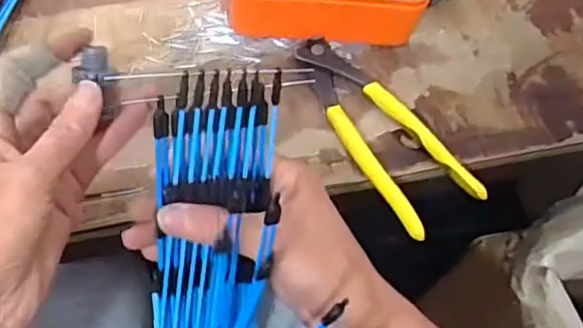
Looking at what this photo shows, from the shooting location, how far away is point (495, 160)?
45.3 cm

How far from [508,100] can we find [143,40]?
274mm

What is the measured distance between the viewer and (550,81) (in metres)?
0.481

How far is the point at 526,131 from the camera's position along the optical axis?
18.19 inches

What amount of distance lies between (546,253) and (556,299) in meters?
0.032

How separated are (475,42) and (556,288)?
190 millimetres

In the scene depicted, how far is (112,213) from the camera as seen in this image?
0.386 metres

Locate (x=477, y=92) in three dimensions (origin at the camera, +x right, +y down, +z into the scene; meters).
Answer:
(0.138, -0.055, 0.479)

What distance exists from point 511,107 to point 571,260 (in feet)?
0.383

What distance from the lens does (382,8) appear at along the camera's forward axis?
1.528ft

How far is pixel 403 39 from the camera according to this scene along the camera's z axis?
0.482 meters

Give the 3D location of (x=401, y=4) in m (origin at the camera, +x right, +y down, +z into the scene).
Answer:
(0.080, -0.119, 0.461)

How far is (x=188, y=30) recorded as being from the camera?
46.0cm

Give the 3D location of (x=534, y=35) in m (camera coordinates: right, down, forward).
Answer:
(0.190, -0.103, 0.507)

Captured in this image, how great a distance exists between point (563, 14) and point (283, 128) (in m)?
0.258

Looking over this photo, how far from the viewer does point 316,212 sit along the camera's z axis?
338mm

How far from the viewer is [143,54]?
1.452 feet
